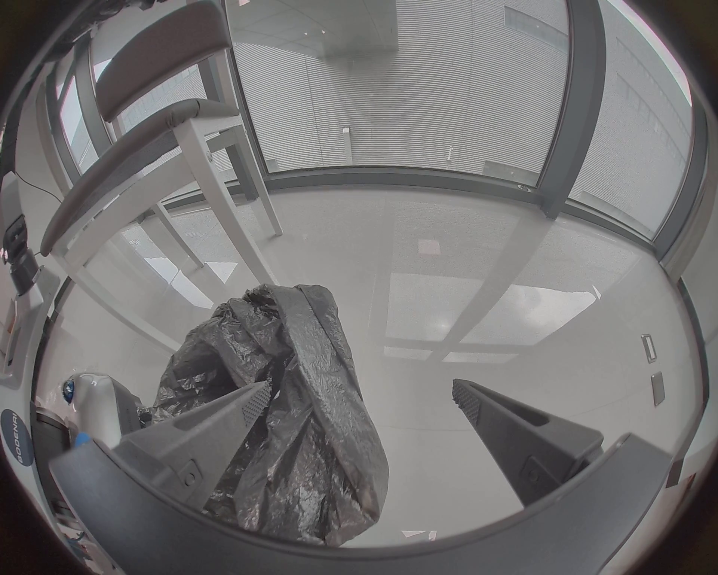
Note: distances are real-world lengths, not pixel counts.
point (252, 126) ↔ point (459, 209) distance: 1059 millimetres.
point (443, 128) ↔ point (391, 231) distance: 547 millimetres.
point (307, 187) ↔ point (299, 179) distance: 54 millimetres.
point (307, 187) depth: 875 millimetres.
